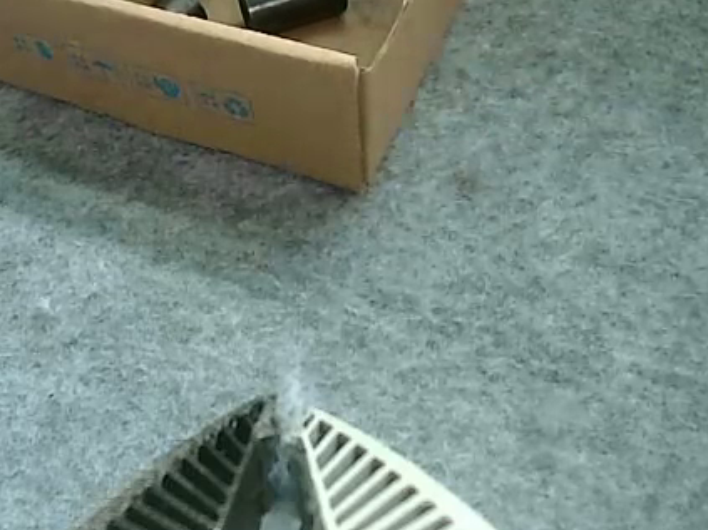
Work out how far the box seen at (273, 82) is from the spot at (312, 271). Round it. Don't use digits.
five centimetres
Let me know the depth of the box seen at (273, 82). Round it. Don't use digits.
twenty centimetres
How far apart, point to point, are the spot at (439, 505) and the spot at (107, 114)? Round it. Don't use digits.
twenty centimetres
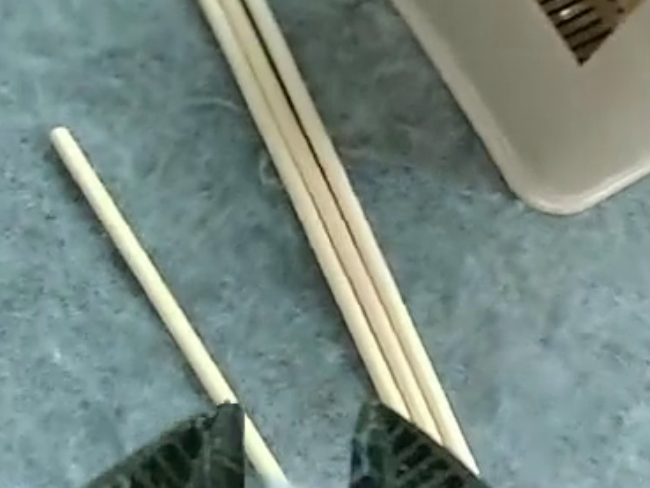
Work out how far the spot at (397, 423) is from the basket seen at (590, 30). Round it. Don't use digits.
twelve centimetres
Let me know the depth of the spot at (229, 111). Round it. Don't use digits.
twenty-four centimetres
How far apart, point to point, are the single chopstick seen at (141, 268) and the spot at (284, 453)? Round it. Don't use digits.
seven centimetres
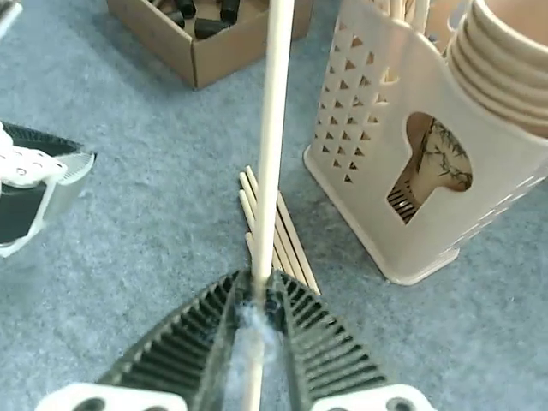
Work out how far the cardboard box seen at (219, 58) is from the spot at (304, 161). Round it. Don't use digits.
twelve centimetres
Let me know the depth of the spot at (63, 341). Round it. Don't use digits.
twenty-four centimetres
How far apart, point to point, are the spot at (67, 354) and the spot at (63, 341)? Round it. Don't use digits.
one centimetre
